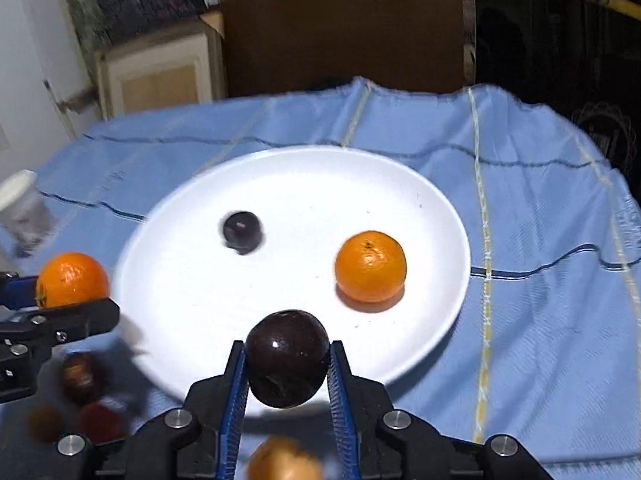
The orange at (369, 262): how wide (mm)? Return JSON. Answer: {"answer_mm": 46}
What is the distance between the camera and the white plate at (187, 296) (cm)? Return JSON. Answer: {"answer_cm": 27.0}
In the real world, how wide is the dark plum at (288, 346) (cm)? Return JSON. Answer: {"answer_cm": 2.7}
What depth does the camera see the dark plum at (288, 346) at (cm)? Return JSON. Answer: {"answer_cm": 10.7}
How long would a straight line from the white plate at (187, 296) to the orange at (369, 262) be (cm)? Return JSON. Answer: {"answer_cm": 14.1}
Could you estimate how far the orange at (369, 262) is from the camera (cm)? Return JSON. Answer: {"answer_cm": 21.6}
